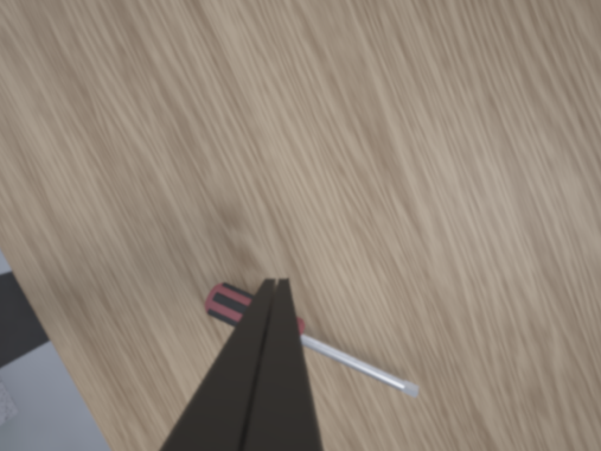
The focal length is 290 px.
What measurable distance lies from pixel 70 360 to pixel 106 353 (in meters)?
0.040

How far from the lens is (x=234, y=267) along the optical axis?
21.2cm

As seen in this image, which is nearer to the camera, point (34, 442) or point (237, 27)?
point (237, 27)

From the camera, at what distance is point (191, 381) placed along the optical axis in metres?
0.239

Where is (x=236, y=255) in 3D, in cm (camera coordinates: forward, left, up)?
(21.0, 4.6, -2.2)

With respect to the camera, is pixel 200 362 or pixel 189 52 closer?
pixel 189 52

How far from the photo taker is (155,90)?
19.9 centimetres

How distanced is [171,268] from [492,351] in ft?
0.755

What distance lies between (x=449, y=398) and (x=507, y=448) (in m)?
0.051

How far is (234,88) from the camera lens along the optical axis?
0.189m

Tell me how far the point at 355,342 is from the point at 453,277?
0.260ft

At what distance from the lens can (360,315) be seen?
0.657 ft

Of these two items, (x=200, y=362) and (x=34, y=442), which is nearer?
(x=200, y=362)

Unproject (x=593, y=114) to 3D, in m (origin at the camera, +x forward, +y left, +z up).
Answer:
(0.155, -0.156, 0.059)

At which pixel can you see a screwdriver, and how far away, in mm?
(235, 303), 192 mm

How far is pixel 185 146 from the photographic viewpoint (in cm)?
20.3

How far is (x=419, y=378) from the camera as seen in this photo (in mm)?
201

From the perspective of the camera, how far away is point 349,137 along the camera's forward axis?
18.1 centimetres
